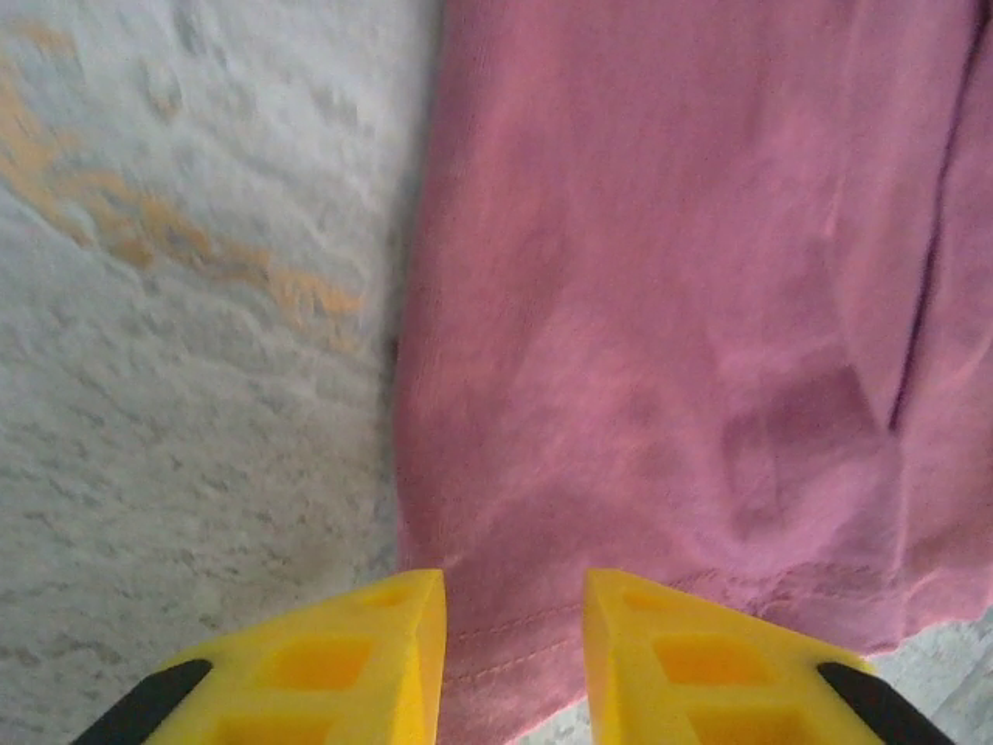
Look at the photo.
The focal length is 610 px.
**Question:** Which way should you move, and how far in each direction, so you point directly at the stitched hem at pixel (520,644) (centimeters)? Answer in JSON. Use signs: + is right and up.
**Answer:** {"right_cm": 0.2, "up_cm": -2.8}

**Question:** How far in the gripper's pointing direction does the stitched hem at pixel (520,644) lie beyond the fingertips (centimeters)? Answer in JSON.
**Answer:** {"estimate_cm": 1.6}

